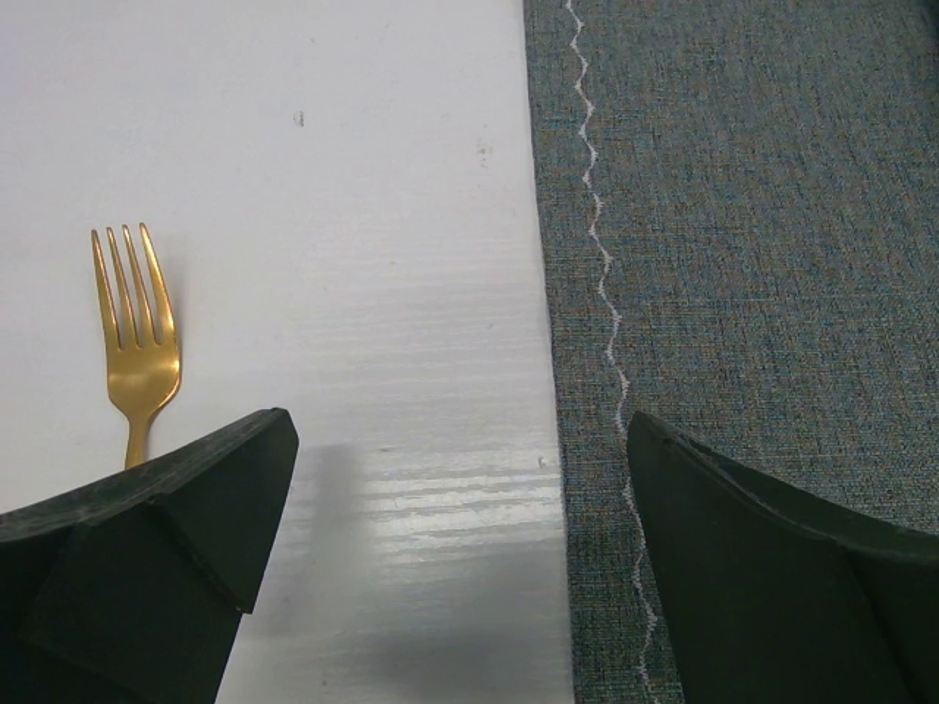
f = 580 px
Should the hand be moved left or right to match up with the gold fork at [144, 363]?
Left
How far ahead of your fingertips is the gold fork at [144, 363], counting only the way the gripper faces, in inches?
1.3 in
